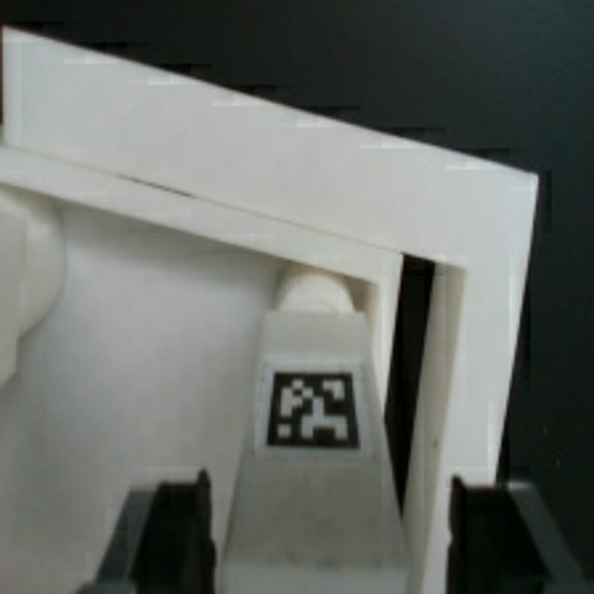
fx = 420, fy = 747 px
<question>For the spot at 115,401 and the upright tagged leg @ 314,332, whose distance to the camera is larger?</question>
<answer>The spot at 115,401.</answer>
<question>Camera distance of the spot at 6,49, in centimetres? No need to be exact.</question>
<answer>13 cm.</answer>
<question>Which of the spot at 41,253 or the spot at 110,428 is the shorter distance from the camera?</question>
<answer>The spot at 41,253.</answer>
